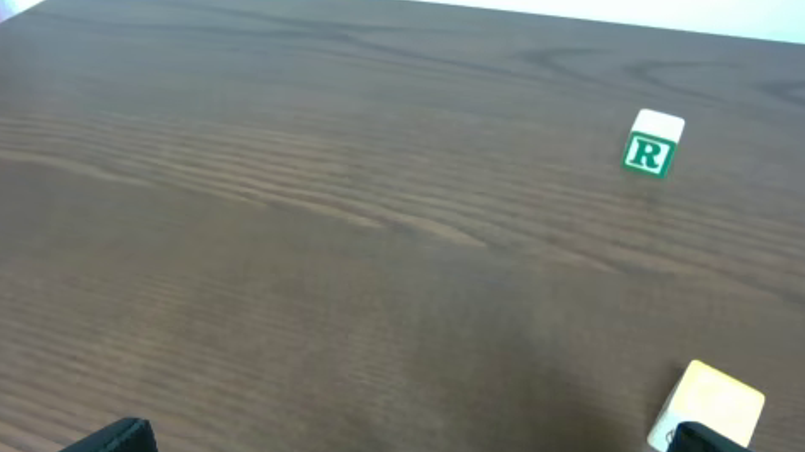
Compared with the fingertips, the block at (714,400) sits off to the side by 12.3cm to the right.
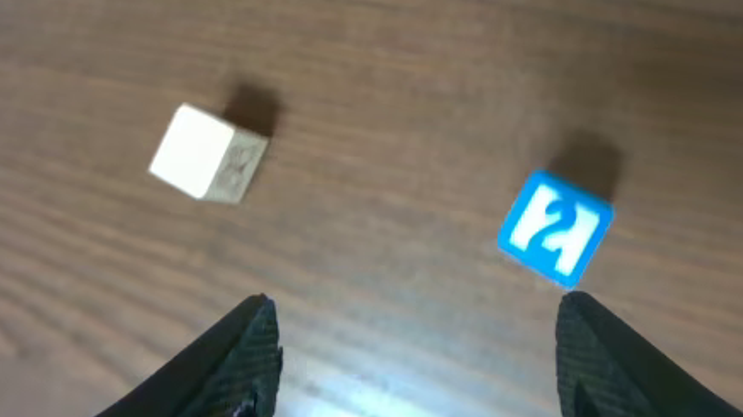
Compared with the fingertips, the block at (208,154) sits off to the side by 8.1cm to the left.
